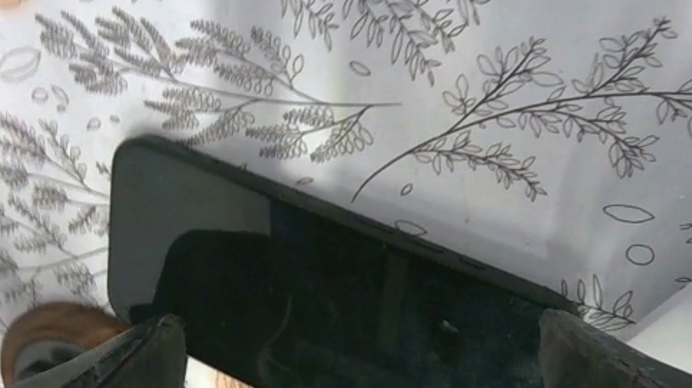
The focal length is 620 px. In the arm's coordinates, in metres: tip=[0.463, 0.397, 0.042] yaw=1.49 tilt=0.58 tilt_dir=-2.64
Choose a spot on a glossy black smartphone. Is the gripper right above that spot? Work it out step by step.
Glossy black smartphone: at (357, 321)
Where the gripper would land: (394, 283)
Gap right in the image ≈ -0.011 m
Gap up in the image ≈ -0.015 m
Image right, in the arm's axes = (cos(yaw), sin(yaw)) = (cos(1.49), sin(1.49)) = (0.081, 0.997)
Image up, in the arm's axes = (-sin(yaw), cos(yaw)) = (-0.997, 0.081)
Move = gap right × image right + gap up × image up = -0.011 × (0.081, 0.997) + (-0.015) × (-0.997, 0.081) = (0.014, -0.012) m
Target = tip + move = (0.463, 0.397) + (0.014, -0.012) = (0.477, 0.385) m
Distance to move = √(0.014² + (-0.012)²) = 0.018 m
Lined up (within 0.02 m)? 0.018 < 0.02, so yes
